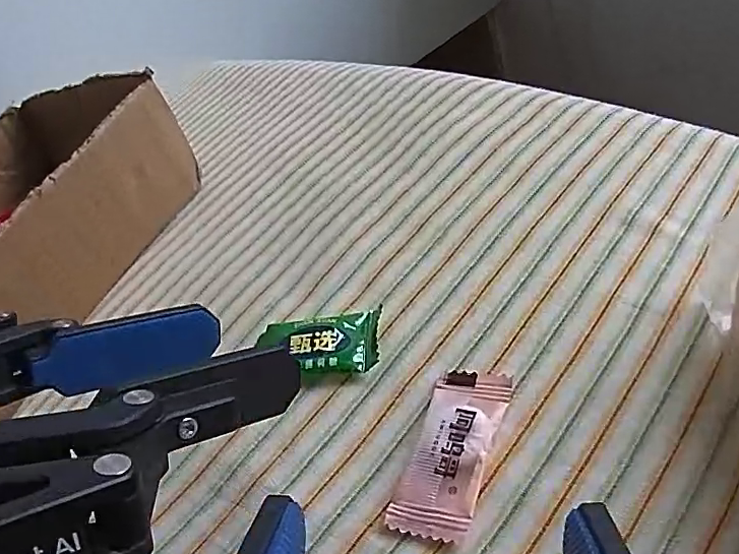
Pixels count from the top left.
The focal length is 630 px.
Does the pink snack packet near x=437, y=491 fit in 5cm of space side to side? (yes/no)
yes

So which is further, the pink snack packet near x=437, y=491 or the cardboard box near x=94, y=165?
the cardboard box

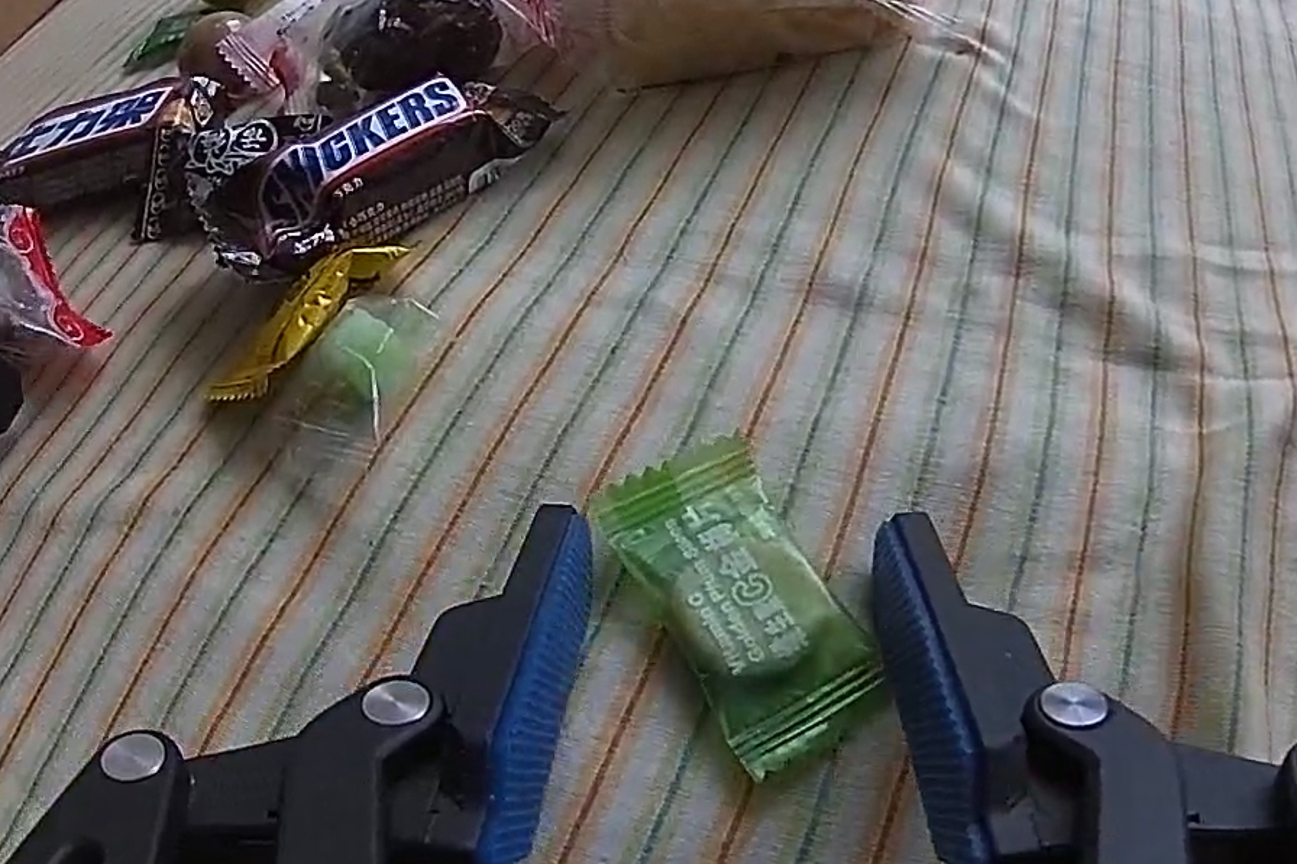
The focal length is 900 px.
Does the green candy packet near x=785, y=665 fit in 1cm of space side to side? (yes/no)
no

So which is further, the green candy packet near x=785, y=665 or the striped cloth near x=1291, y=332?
the striped cloth

